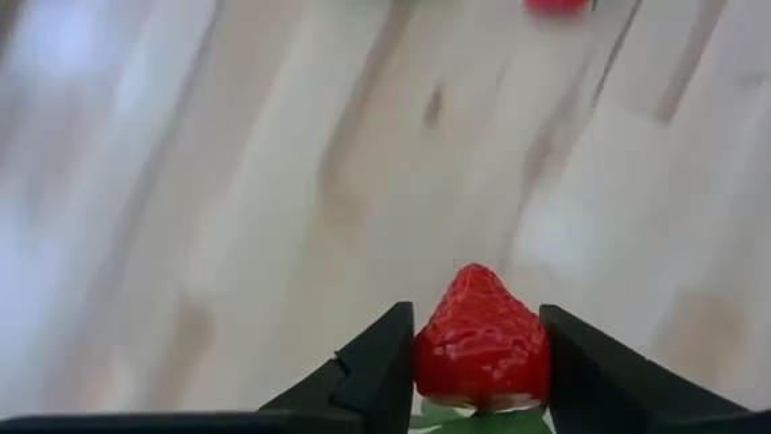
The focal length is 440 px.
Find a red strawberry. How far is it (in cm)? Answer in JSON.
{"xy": [483, 351], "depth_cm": 8.9}
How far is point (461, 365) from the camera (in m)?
0.089
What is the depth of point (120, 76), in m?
0.260
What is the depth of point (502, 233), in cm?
25.2
